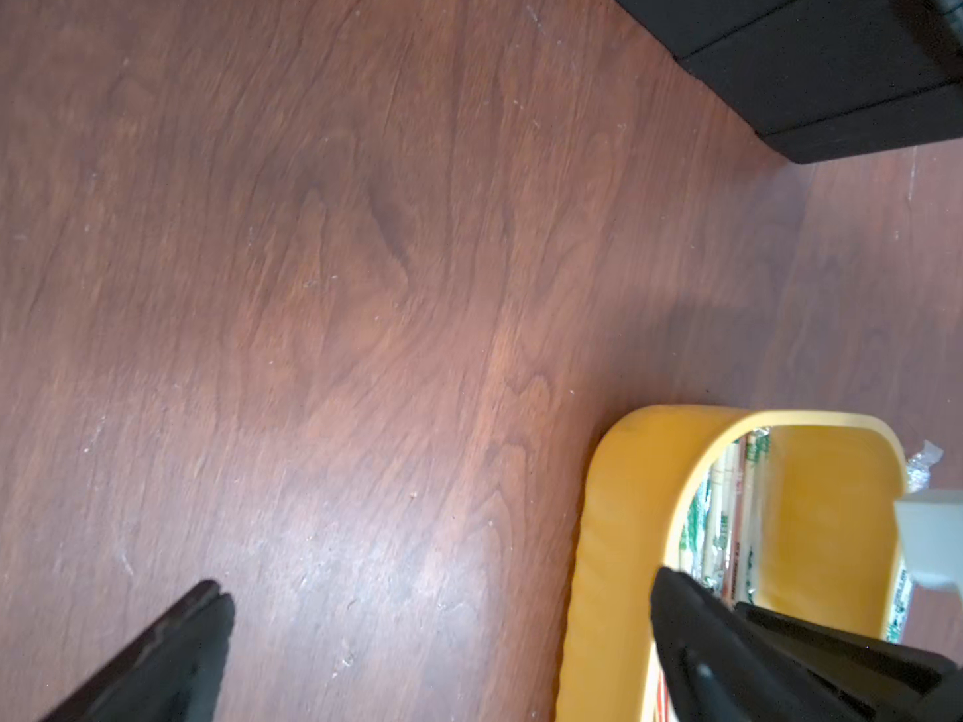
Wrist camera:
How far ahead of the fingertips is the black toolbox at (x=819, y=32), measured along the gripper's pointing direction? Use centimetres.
Around 14.4 cm forward.
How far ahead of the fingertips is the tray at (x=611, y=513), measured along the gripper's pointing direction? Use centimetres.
Around 8.3 cm forward.
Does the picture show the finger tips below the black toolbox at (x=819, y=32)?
Yes.
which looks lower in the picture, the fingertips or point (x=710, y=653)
In the picture, point (x=710, y=653) appears lower than the fingertips.
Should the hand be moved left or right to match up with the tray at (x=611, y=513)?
Right, I think.
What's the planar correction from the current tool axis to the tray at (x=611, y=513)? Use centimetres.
Move 7.4 cm right and 7.2 cm down.
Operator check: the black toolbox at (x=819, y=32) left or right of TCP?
Going by the photo, right.
